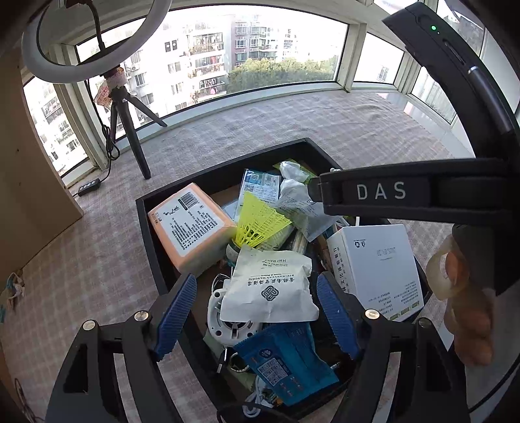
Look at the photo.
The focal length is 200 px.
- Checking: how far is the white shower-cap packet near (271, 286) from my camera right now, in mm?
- It's 150 mm away.
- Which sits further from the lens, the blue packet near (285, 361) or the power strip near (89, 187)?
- The power strip is more distant.
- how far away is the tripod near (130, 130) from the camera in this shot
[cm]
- Roughly 27.6 cm from the viewpoint.
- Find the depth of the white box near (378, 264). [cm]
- I'd say 18.4 cm.
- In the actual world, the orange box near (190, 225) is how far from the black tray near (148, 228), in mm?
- About 62 mm, straight-line.
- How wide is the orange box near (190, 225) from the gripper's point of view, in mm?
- Around 84 mm, I'd say.
